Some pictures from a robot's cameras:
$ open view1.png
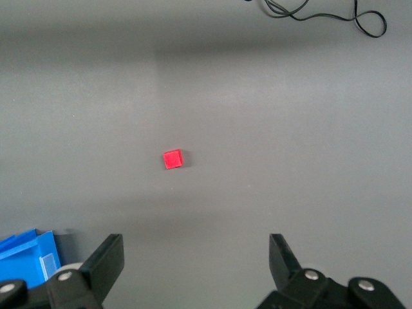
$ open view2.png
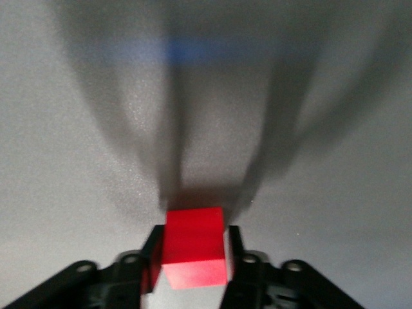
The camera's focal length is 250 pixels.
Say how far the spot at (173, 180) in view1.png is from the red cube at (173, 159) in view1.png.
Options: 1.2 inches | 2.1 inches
2.1 inches
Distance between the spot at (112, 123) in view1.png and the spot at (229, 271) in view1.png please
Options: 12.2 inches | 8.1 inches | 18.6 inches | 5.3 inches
18.6 inches
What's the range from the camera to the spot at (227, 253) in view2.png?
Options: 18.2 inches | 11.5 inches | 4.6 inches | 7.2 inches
7.2 inches
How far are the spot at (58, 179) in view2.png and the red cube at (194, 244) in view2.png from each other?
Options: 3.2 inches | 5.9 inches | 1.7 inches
3.2 inches
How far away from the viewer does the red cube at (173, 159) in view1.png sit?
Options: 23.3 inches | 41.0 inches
23.3 inches
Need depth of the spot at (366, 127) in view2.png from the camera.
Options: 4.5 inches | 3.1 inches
4.5 inches
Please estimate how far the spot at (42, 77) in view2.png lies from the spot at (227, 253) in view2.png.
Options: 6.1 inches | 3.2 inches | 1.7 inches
6.1 inches
